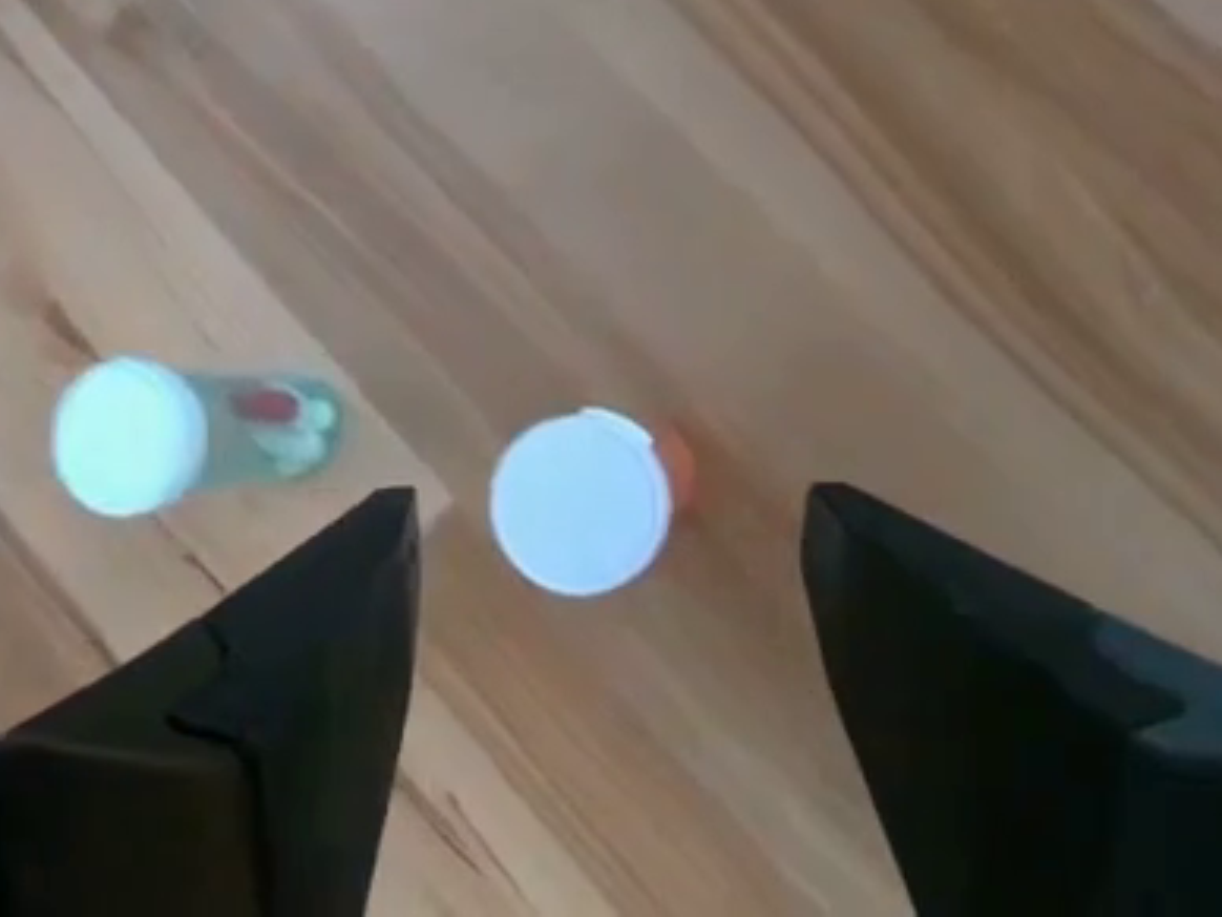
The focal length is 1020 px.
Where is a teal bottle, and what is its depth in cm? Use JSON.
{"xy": [149, 436], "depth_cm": 17.1}
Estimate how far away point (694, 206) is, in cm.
20.8
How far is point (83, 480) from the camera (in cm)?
17.3
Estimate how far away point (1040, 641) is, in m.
0.070
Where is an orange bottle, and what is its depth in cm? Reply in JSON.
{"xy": [590, 502], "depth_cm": 14.7}
